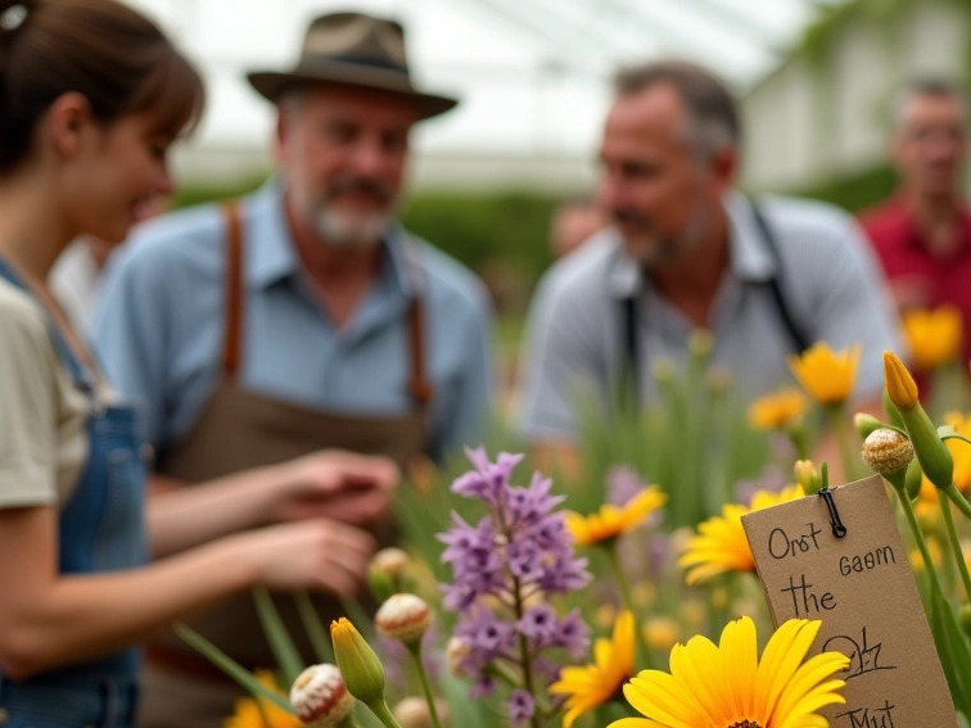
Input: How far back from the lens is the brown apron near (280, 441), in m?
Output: 2.939 m.
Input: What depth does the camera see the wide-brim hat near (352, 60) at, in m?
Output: 2.955 m.
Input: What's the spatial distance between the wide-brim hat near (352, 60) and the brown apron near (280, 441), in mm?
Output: 584 mm.
